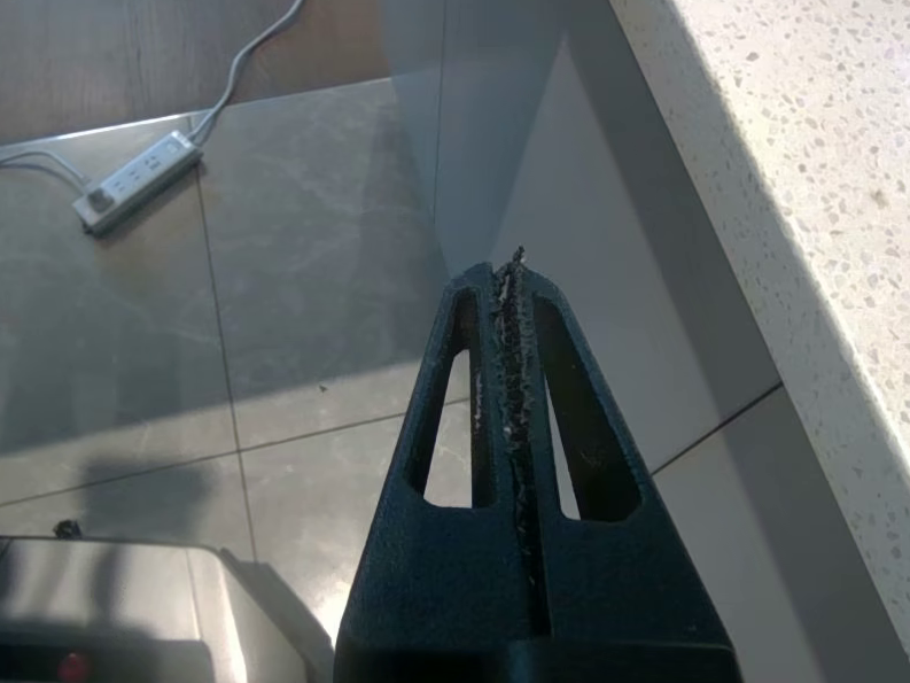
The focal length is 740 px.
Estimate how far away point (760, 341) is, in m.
0.306
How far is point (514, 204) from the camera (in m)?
0.643
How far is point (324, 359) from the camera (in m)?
1.062
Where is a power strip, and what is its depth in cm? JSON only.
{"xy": [152, 171], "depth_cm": 112.0}
